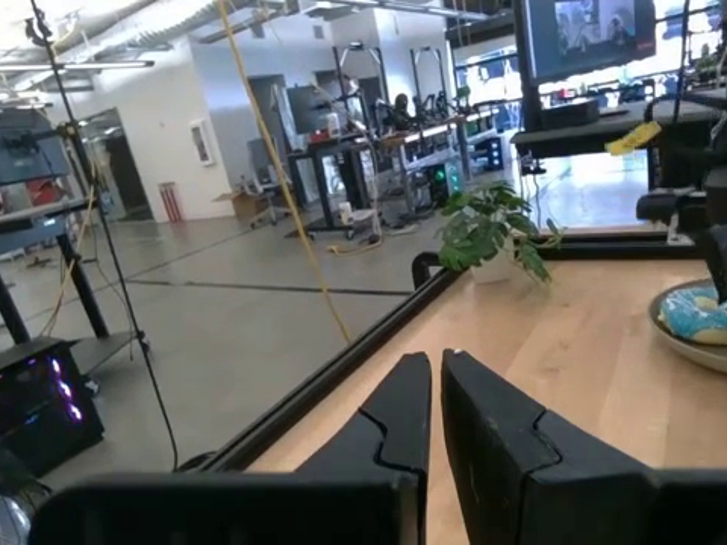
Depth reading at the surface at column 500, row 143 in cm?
463 cm
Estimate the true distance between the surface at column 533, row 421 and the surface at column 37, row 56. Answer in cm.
586 cm
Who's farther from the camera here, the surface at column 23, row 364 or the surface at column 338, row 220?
the surface at column 338, row 220
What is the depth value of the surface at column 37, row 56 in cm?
465 cm
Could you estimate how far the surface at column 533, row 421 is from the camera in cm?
7 cm
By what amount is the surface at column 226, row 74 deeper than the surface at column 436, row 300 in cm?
460 cm
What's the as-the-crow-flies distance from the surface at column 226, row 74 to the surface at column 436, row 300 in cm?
531 cm
